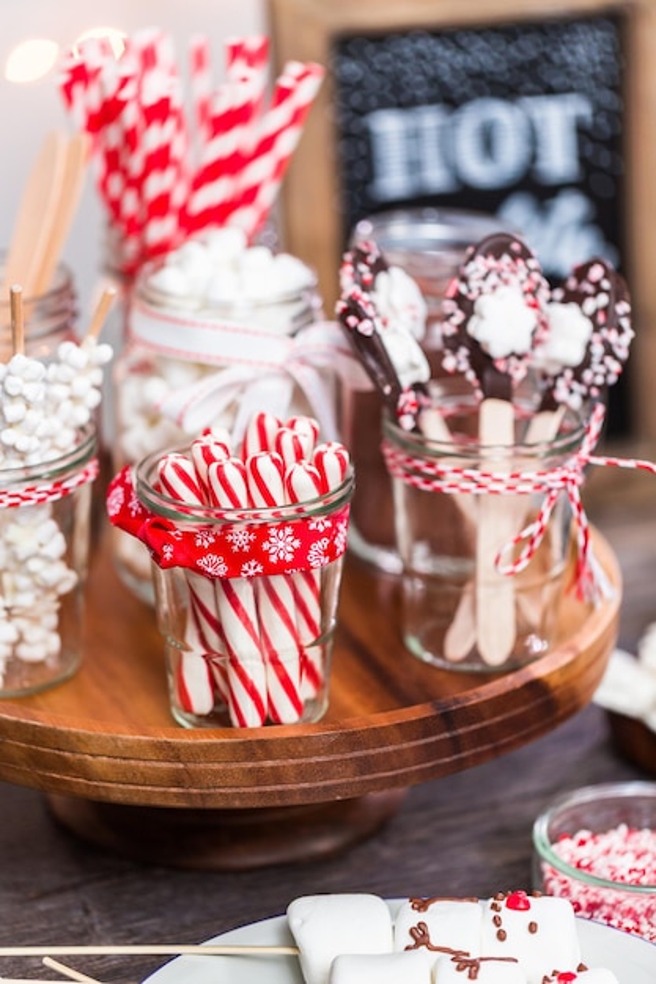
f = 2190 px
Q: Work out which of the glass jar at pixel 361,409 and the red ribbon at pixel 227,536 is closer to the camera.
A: red ribbon
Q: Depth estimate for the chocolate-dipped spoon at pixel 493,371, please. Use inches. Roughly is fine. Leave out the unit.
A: 35
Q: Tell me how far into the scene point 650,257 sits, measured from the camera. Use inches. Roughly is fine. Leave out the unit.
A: 50
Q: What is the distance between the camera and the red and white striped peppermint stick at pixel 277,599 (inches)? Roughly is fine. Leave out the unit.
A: 33
